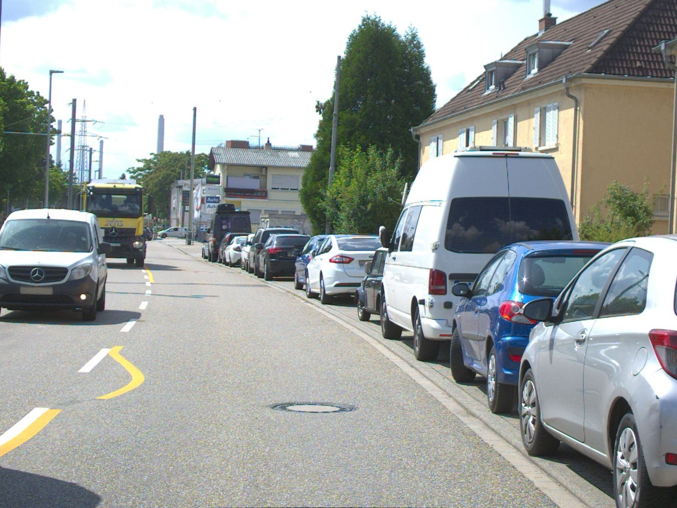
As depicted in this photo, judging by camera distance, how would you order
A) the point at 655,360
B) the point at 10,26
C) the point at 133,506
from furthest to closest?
the point at 10,26 > the point at 133,506 > the point at 655,360

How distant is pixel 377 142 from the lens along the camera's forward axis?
78020 mm

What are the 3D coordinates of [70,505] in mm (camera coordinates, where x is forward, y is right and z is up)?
(7859, -1457, -1356)

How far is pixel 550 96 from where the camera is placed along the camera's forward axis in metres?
48.6

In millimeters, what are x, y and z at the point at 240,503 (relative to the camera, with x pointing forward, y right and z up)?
(7938, -537, -1358)

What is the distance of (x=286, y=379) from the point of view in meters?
14.7

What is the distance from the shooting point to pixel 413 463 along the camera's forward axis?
957 centimetres

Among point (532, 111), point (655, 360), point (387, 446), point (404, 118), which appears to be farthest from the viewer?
point (404, 118)

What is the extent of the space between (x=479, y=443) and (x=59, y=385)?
4777 millimetres

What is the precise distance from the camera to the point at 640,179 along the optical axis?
44.0m

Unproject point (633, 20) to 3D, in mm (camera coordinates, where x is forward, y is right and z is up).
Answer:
(47308, 9602, 7552)

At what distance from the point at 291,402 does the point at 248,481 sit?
13.3ft

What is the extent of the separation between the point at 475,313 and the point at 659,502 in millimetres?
6914

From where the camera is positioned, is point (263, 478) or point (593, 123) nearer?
point (263, 478)

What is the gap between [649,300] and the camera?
23.0 ft

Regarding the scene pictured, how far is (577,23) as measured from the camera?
58.4 metres

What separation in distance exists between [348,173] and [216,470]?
66964 mm

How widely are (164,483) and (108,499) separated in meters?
0.53

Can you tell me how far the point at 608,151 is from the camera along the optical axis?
43860 mm

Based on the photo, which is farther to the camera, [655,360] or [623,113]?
[623,113]

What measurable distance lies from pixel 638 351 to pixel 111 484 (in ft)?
10.8

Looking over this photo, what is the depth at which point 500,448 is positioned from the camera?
34.0 feet

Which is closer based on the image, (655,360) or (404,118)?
(655,360)
